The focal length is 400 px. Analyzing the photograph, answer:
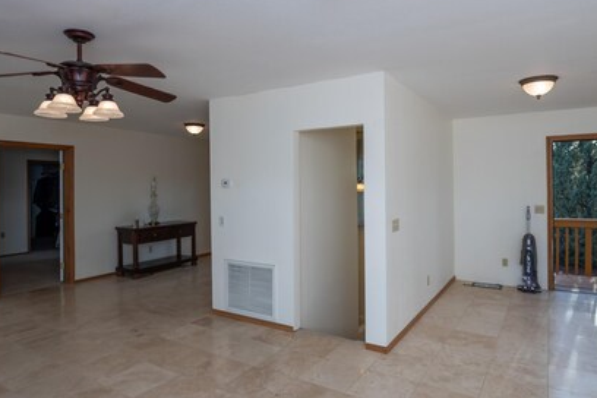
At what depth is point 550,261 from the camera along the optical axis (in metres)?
5.37

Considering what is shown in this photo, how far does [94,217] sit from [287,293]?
4.14m

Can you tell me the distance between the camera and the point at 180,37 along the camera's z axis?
9.16 feet

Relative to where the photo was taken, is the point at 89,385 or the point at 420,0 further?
the point at 89,385

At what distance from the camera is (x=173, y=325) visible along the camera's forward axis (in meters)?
4.35

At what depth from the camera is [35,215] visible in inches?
406

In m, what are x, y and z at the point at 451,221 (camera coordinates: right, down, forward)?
(2.27, 0.35, 5.89)

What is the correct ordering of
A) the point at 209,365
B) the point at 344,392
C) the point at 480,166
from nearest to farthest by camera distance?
the point at 344,392 < the point at 209,365 < the point at 480,166

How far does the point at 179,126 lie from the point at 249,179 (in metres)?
2.87

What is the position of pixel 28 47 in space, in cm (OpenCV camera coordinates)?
(-190, -106, 296)

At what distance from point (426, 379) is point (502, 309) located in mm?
2173

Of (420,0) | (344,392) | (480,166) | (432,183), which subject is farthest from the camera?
(480,166)

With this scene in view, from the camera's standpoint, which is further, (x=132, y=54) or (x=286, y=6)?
(x=132, y=54)

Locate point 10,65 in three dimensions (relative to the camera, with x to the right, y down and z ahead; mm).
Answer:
(-2306, -1067, 3380)

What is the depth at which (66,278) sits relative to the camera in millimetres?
6344

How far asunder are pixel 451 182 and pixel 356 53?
353 centimetres

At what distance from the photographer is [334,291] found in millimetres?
5017

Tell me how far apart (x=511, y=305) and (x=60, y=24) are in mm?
5182

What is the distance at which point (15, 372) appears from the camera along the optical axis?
3255mm

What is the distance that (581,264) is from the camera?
5.96 m

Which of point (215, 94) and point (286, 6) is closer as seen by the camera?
point (286, 6)

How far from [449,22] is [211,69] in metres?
1.93

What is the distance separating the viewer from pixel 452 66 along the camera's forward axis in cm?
336
